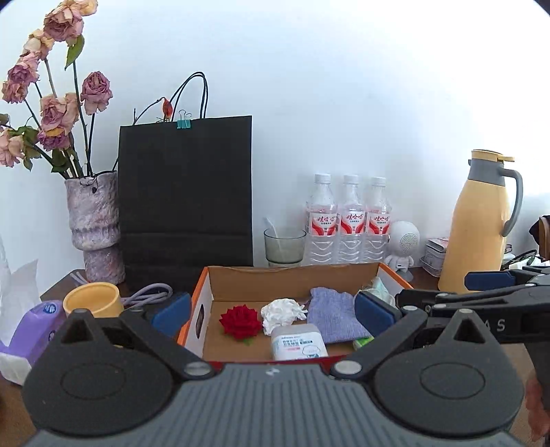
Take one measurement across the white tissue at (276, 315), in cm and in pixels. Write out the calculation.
Real size ≈ 6.3 cm
Edge pixels: (263, 321), (300, 305)
Size in pixels = √((300 - 263)² + (321 - 305)²) = 40 px
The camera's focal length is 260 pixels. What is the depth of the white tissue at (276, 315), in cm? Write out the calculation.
Distance from the camera = focal length × real size / size in pixels = 260 × 6.3 / 40 = 41.0 cm
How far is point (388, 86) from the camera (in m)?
0.481
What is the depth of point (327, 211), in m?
0.496
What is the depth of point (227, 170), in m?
0.404
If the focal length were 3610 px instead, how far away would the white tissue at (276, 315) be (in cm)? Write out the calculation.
Distance from the camera = focal length × real size / size in pixels = 3610 × 6.3 / 40 = 568.6 cm
